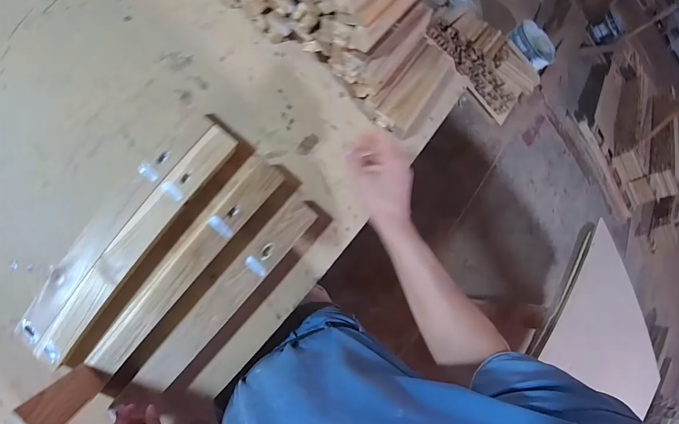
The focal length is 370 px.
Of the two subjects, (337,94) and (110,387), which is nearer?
(110,387)

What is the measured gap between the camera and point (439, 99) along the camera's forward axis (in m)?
0.694

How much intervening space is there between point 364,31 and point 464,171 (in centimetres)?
145.4

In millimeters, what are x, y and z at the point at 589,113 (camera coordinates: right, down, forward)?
(1886, -716, 2185)

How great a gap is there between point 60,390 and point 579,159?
286.1 centimetres

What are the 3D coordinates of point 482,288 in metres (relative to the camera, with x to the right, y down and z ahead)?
(0.727, 0.374, 1.717)

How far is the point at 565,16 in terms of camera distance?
246.4 centimetres

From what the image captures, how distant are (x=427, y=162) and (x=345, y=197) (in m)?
1.210

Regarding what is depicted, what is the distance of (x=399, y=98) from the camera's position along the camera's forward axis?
621 millimetres

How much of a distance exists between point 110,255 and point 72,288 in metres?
0.081

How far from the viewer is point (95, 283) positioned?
1.404 feet

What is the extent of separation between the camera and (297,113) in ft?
1.977

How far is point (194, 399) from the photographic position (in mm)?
488

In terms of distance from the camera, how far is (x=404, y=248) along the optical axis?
43.7 cm

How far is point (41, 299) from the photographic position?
394 mm

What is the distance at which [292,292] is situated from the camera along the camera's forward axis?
0.556 metres

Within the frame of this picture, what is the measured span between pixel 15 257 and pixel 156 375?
309 mm

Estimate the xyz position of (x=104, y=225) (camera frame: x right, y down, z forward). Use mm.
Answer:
(-329, 19, 442)

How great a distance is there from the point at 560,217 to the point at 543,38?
1.092 m
